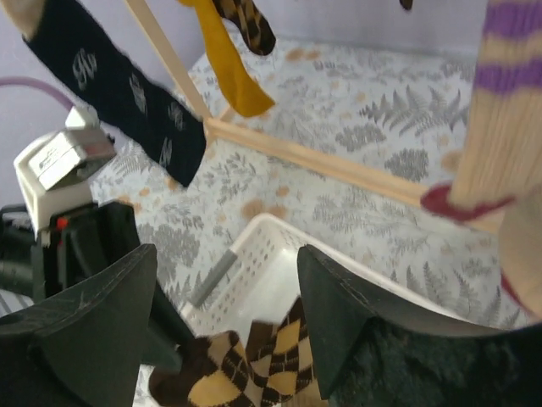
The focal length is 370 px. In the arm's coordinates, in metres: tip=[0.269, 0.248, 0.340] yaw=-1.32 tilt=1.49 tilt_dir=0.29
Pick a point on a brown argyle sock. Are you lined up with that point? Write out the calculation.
Brown argyle sock: at (246, 20)
Where the gripper would land if it went straight down: (352, 381)
Offset right in the picture ≈ -0.028 m
Offset up in the picture ≈ 0.399 m
Picture right, in the arm's axes = (cos(yaw), sin(yaw)) = (cos(-1.32), sin(-1.32)) = (0.248, -0.969)
Picture up, in the arm's axes = (-sin(yaw), cos(yaw)) = (0.969, 0.248)
Move = offset right × picture right + offset up × picture up = -0.028 × (0.248, -0.969) + 0.399 × (0.969, 0.248) = (0.380, 0.126) m
Goal = tip + move = (0.269, 0.248) + (0.380, 0.126) = (0.649, 0.374) m
Distance to move = √(0.380² + 0.126²) = 0.400 m
Lined up (within 0.02 m)? 0.400 ≥ 0.02, so no
